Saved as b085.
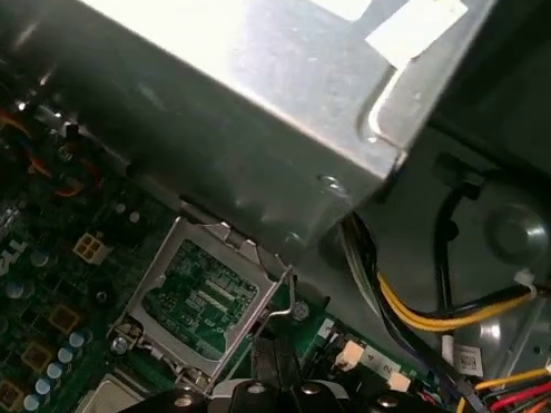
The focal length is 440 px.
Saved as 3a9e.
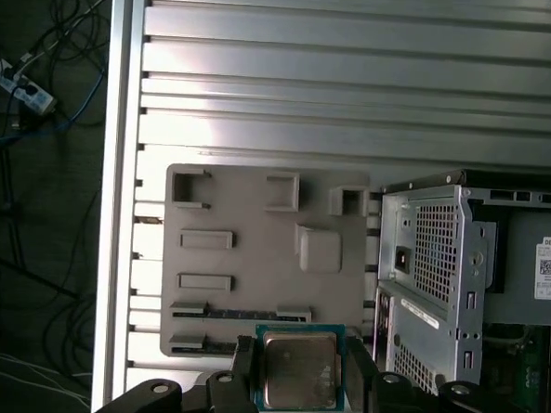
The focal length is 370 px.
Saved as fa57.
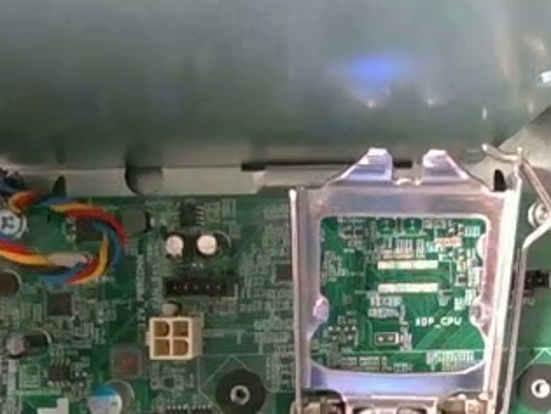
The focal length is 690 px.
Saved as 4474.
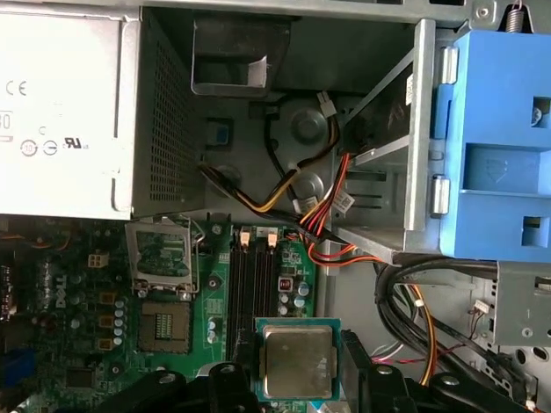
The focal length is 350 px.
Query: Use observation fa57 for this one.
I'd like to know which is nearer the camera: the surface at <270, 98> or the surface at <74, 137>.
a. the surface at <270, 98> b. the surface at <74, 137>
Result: a. the surface at <270, 98>
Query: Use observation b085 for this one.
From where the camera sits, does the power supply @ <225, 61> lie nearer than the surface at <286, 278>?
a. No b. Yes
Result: b. Yes
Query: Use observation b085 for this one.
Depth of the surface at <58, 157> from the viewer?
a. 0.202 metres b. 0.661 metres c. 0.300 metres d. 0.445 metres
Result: a. 0.202 metres
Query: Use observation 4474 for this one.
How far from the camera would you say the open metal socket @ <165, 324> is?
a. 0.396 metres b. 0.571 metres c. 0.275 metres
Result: c. 0.275 metres
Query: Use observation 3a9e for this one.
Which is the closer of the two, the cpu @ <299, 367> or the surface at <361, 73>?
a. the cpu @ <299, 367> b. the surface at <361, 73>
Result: a. the cpu @ <299, 367>
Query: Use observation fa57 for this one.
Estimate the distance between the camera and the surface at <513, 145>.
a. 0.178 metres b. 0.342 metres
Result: a. 0.178 metres
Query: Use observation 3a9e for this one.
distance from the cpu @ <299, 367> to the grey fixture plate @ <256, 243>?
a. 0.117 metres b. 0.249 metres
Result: b. 0.249 metres
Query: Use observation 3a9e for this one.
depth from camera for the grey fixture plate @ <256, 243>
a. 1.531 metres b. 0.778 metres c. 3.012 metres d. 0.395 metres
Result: d. 0.395 metres
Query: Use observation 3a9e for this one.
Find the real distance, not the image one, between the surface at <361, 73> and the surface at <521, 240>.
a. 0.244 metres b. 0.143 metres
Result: a. 0.244 metres
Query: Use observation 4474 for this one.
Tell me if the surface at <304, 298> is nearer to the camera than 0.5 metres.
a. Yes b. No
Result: a. Yes
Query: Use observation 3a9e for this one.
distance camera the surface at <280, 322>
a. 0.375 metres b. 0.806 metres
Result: a. 0.375 metres
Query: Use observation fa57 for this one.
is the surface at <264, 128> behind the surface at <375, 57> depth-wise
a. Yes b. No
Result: a. Yes
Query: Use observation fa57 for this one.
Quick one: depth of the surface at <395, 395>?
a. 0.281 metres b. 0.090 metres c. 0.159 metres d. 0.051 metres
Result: c. 0.159 metres
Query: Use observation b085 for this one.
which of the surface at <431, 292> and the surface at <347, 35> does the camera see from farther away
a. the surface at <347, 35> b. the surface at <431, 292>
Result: b. the surface at <431, 292>
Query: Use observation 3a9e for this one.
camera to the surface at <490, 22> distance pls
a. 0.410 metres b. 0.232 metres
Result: a. 0.410 metres
